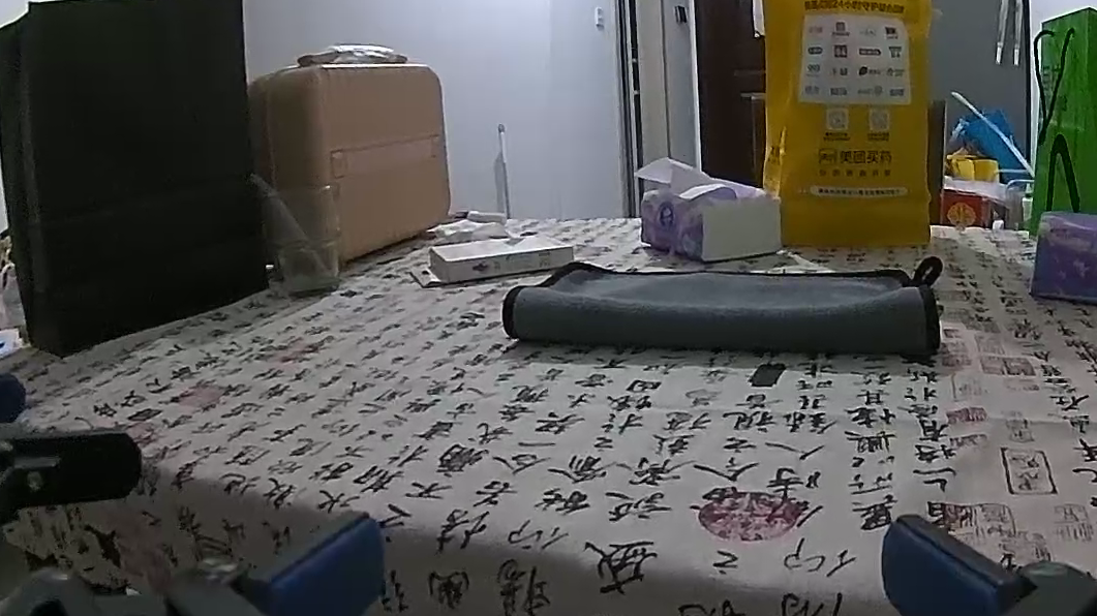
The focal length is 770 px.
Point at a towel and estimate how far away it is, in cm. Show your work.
Pixel: (723, 311)
Opposite edges: (501, 317), (939, 308)
Size in the image = √((939 − 501)² + (317 − 308)²) = 438 px
Physical size ≈ 29.0 cm
Depth = focal length × physical size / size in the image = 770 × 29.0 / 438 = 51.0 cm
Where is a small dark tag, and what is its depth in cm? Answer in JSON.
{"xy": [765, 373], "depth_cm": 45.4}
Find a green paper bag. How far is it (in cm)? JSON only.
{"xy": [1095, 121], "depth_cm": 65.3}
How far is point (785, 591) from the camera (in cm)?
25.1
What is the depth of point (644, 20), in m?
4.28
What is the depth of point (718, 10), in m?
4.79
